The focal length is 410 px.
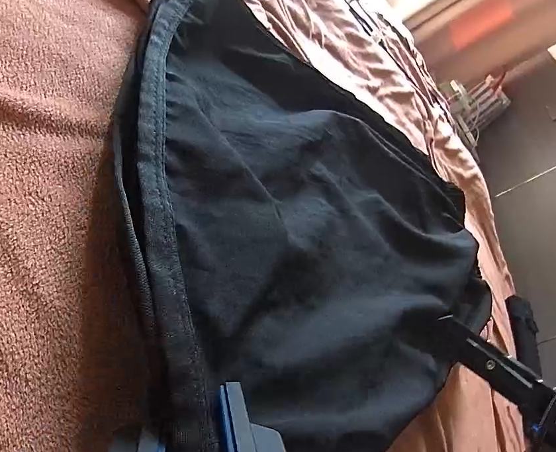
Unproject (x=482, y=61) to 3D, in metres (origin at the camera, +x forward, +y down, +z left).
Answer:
(1.734, -0.838, -1.048)

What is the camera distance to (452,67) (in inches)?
69.46

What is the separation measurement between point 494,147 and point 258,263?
6.659 feet

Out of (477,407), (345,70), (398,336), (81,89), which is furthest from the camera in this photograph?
(345,70)

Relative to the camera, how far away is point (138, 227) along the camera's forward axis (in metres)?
0.11

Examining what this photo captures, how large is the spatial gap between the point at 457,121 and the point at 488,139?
33.0cm

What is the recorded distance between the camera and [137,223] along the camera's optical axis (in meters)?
0.12

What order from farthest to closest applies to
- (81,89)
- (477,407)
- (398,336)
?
(477,407) → (398,336) → (81,89)

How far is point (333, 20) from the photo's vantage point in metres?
0.53

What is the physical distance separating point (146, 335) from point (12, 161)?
71mm

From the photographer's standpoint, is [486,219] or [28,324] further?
[486,219]

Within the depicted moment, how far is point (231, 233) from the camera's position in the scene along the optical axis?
0.492 feet

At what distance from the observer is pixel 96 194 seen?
0.417 feet

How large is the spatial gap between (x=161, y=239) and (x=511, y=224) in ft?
6.17

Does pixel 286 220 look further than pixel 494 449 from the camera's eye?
No

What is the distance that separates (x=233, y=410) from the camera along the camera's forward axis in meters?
0.09

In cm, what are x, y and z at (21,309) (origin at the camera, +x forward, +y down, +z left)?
(8.9, 2.1, 6.7)

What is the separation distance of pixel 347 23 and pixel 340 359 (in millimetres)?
532

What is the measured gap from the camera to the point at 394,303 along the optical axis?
0.21 metres

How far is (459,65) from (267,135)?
1.96 metres

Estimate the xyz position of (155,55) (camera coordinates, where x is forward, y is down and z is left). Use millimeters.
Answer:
(159, -75, 49)

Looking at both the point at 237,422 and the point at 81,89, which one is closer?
the point at 237,422

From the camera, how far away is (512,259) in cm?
158.1
